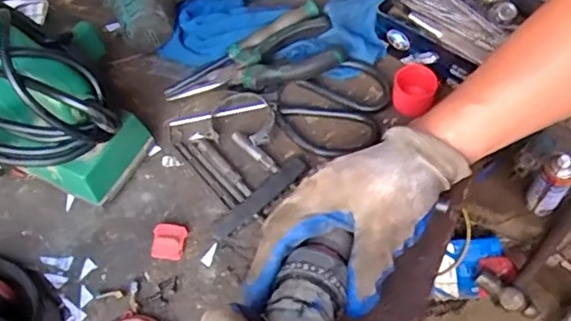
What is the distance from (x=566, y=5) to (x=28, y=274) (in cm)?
44.0

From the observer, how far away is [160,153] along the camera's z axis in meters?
0.536

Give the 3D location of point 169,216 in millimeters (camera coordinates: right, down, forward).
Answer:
(-96, 45, 503)

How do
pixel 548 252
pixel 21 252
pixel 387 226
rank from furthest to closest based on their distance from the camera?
pixel 548 252 → pixel 21 252 → pixel 387 226

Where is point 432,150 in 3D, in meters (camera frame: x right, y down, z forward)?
(0.101, -0.007, 0.420)

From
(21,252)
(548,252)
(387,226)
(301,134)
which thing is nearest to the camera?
(387,226)

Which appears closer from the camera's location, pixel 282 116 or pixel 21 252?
pixel 21 252

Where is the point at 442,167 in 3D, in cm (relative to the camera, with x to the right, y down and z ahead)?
(10.8, 0.4, 42.1)

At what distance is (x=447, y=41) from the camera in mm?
525

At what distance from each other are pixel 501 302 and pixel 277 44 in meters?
0.975

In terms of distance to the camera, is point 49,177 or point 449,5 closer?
point 49,177

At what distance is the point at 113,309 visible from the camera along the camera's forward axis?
46.1 centimetres

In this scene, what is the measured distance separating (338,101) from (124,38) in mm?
230

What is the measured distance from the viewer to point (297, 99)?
1.834 feet

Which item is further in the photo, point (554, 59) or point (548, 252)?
point (548, 252)

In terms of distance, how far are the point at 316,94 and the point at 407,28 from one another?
0.333 ft

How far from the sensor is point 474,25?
0.526m

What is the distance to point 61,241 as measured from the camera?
0.491 metres

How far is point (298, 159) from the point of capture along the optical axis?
0.519 m

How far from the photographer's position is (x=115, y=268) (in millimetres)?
479

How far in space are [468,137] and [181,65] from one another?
0.953 feet

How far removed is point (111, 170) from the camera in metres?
0.499

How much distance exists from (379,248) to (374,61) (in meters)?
0.222
